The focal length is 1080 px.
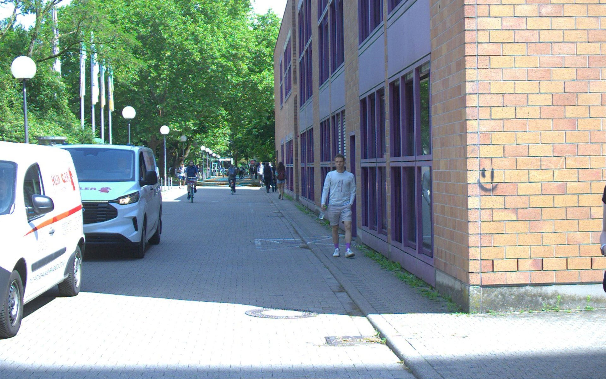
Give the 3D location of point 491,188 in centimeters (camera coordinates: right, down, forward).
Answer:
(189, 3, 1072)

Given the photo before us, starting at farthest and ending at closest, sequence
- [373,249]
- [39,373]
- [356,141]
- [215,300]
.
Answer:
1. [356,141]
2. [373,249]
3. [215,300]
4. [39,373]

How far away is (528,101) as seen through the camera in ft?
35.0

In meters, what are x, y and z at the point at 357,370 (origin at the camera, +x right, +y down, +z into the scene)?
(0.44, 1.45, 8.53)

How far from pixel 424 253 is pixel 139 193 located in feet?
16.9

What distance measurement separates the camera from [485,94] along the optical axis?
10.7 meters

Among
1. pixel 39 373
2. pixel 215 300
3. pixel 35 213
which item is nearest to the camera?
pixel 39 373

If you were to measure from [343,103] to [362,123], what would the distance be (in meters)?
4.09

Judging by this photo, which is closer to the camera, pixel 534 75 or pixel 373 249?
pixel 534 75

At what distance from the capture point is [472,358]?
8.68 metres

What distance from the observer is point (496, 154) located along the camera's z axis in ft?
35.2

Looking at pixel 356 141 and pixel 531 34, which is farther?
pixel 356 141

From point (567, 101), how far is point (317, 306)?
374cm

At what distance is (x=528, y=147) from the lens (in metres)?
10.7

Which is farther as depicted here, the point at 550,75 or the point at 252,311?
the point at 252,311

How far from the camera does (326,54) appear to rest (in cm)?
3158

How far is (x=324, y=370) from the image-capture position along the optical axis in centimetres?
847

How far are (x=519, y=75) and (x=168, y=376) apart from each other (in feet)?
15.7

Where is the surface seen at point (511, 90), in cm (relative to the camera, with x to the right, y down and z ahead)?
(208, -94, 1072)

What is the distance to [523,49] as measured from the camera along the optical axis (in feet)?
35.1

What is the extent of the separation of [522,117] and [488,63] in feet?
2.03

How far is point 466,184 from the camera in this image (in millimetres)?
11094

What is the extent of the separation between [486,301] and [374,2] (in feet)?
35.4
